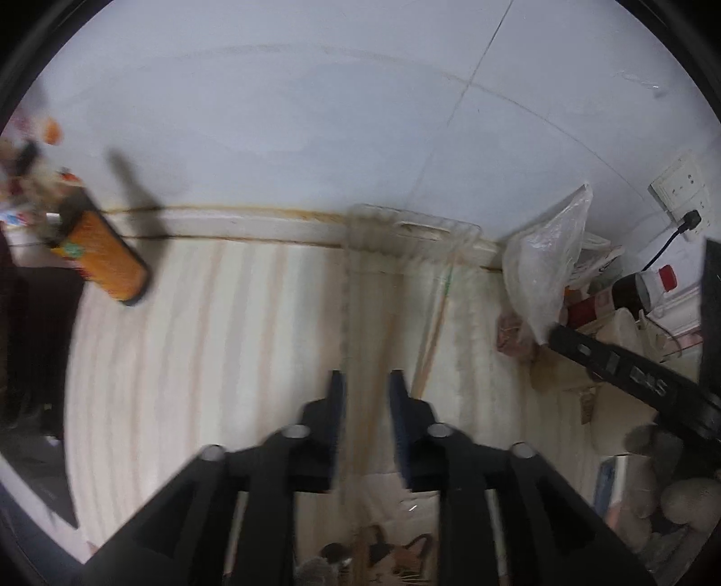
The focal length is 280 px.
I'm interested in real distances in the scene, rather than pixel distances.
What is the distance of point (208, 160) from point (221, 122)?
0.050 meters

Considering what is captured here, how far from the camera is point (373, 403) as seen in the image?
0.299 meters

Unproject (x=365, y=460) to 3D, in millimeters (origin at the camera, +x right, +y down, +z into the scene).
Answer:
(-3, 174, 275)

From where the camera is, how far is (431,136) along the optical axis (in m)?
0.203

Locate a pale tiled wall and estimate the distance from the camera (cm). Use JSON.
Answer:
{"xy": [280, 117], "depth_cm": 18.3}

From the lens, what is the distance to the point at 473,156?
0.220 m

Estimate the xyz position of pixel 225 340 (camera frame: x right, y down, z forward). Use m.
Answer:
(-0.162, 0.040, 0.281)

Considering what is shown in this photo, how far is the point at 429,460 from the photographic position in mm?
69

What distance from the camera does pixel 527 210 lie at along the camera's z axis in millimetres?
277

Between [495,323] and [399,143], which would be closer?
[399,143]

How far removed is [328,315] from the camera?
1.050 feet

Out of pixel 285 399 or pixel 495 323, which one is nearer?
pixel 285 399

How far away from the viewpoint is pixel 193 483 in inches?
1.93

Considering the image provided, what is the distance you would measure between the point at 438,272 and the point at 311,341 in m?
0.196

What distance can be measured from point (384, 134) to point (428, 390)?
0.284m

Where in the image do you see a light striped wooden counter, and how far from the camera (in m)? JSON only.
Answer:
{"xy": [203, 343], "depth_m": 0.273}

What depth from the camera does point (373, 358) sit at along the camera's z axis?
0.316 metres

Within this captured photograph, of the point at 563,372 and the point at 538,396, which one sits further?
the point at 538,396

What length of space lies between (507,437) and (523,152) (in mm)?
354

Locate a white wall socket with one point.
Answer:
(683, 187)
